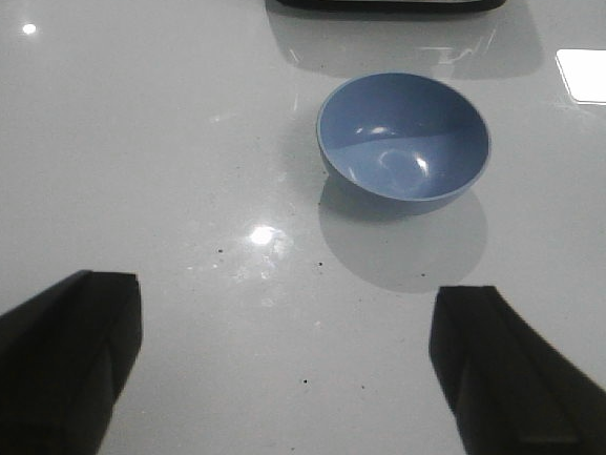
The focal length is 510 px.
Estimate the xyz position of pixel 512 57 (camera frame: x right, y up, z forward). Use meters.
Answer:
(0.218, 0.178, 0.535)

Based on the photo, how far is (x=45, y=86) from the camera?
1.620 ft

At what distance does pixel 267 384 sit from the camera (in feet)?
1.149

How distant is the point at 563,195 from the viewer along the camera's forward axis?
0.441m

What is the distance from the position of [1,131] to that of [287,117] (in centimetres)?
25.9

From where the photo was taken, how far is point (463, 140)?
42.5 cm

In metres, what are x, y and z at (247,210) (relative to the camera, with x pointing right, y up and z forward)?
(-0.046, 0.014, 0.423)

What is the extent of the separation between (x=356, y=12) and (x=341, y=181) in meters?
0.276

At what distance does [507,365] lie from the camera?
3.40 inches

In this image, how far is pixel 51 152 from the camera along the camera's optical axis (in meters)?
0.450

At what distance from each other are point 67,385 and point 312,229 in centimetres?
34.0

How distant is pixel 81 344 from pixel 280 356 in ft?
0.927

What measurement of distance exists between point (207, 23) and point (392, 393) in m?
0.422

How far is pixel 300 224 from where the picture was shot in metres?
0.418

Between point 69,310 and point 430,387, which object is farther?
point 430,387

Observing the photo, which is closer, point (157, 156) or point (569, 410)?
point (569, 410)

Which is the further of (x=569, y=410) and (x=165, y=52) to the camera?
(x=165, y=52)

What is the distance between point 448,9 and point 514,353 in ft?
1.772

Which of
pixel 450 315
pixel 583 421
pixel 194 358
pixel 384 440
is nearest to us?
pixel 583 421

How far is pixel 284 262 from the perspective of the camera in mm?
398

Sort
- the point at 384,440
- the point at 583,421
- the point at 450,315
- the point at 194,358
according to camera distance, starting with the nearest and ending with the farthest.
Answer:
1. the point at 583,421
2. the point at 450,315
3. the point at 384,440
4. the point at 194,358

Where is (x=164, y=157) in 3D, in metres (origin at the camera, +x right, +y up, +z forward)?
(-0.122, 0.062, 0.450)

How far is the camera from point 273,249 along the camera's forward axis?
404 mm
